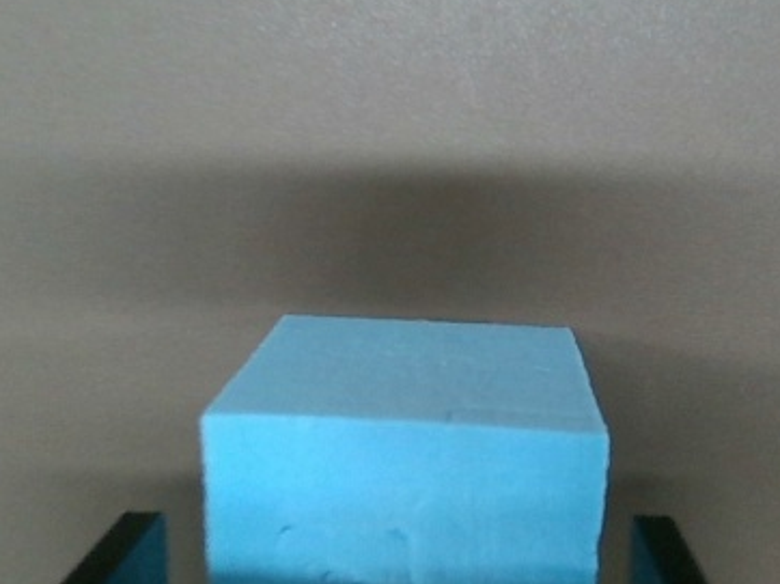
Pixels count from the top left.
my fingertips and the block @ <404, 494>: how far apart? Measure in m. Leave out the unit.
0.05

